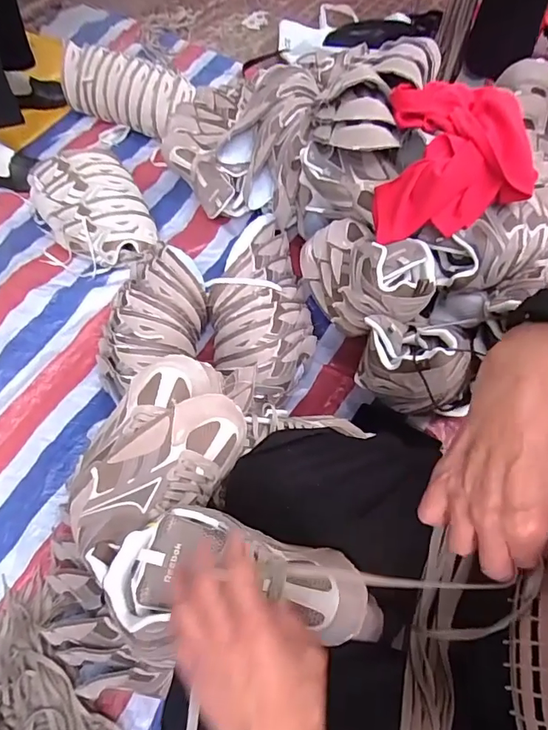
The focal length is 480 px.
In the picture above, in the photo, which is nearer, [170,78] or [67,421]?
[67,421]

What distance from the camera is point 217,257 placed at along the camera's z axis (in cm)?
111.3

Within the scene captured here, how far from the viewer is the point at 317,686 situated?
30.5 cm

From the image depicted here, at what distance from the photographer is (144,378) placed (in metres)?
0.59

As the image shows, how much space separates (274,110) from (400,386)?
1.908ft

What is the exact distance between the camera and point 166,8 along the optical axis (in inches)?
59.91

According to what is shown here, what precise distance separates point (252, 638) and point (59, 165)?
1046 mm

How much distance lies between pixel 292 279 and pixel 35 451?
576 millimetres

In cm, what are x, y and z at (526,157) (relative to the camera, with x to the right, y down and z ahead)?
(36.7, -29.7, 71.8)

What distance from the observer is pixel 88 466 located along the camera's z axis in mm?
540

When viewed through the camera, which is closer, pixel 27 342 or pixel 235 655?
pixel 235 655

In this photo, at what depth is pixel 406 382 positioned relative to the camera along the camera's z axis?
27.15 inches

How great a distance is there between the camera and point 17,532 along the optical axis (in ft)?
2.58

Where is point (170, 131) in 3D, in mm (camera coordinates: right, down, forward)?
(-218, -490, 1061)

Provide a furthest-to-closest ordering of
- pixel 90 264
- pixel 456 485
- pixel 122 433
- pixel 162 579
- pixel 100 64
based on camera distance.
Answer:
pixel 100 64
pixel 90 264
pixel 122 433
pixel 162 579
pixel 456 485

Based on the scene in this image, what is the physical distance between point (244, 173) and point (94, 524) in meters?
0.80

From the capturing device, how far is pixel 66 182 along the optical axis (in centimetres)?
103.6

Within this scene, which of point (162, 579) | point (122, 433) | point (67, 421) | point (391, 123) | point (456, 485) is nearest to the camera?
point (456, 485)

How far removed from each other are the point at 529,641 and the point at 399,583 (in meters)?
0.09

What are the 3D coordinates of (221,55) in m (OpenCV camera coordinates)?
(-0.149, -0.877, 1.449)

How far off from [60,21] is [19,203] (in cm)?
72.4

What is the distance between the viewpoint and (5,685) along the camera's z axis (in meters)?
0.63

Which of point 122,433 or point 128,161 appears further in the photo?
point 128,161
